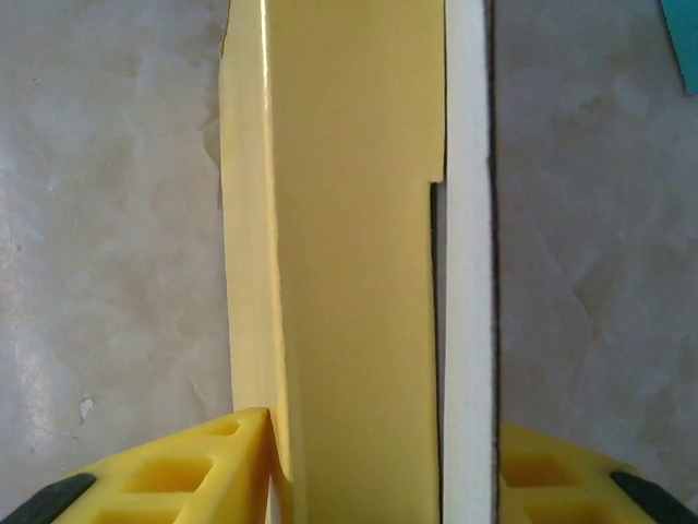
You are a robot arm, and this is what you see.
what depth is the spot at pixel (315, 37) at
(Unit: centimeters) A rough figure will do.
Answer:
6
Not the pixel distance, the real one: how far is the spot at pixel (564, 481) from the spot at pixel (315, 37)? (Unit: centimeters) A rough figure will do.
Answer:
8
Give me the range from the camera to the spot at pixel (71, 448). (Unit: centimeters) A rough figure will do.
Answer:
19
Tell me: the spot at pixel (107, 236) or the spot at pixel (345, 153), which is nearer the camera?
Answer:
spot at pixel (345, 153)
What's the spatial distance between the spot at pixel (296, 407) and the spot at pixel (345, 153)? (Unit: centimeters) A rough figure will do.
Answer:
4
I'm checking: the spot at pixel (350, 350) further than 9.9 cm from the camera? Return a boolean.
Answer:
False
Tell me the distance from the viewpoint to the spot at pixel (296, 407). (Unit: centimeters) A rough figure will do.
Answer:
7
